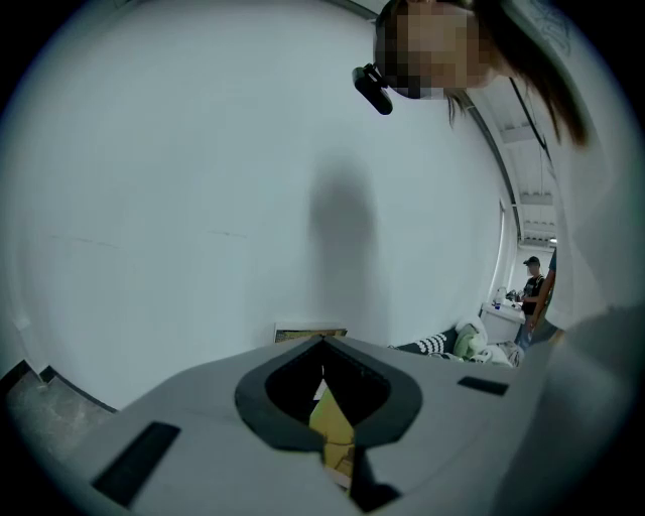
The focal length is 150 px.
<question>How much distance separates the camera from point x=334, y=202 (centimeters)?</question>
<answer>That's 40.8 centimeters.</answer>
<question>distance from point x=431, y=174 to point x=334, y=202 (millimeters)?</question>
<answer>About 523 millimeters apart.</answer>
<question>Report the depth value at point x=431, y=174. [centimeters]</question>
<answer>Maybe 53.8 centimeters.</answer>
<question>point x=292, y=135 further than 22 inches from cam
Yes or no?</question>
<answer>No.</answer>
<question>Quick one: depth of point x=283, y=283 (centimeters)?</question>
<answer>That's 39.4 centimeters.</answer>
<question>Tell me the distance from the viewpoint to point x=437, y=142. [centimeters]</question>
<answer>The depth is 53.9 centimeters.</answer>
